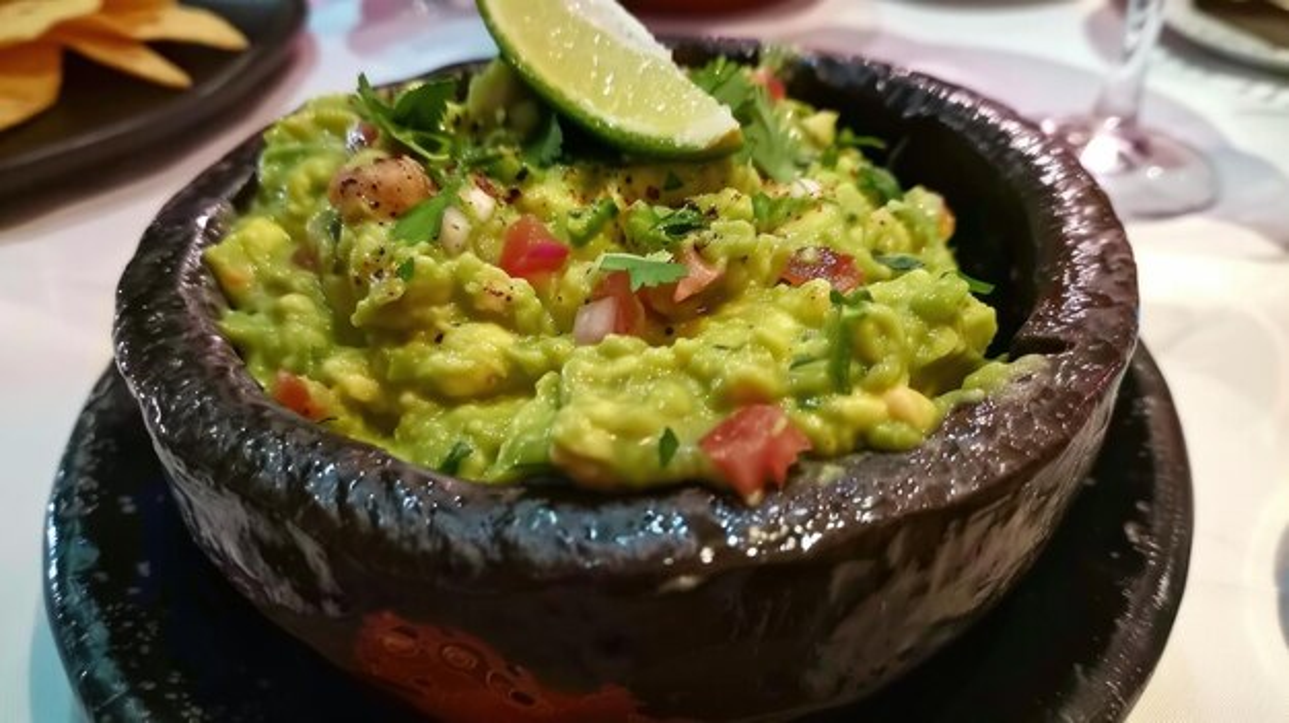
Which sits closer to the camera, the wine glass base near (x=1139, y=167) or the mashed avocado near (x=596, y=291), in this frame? The mashed avocado.
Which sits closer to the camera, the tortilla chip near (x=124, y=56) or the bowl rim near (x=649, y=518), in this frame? The bowl rim.
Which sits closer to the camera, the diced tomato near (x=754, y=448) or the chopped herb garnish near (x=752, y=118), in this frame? The diced tomato.
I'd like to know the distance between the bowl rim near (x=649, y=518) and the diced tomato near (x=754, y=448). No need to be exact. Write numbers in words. Two centimetres.
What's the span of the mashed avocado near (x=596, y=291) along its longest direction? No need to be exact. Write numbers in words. Thirteen centimetres.
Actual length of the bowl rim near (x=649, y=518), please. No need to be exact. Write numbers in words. Fifteen centimetres.
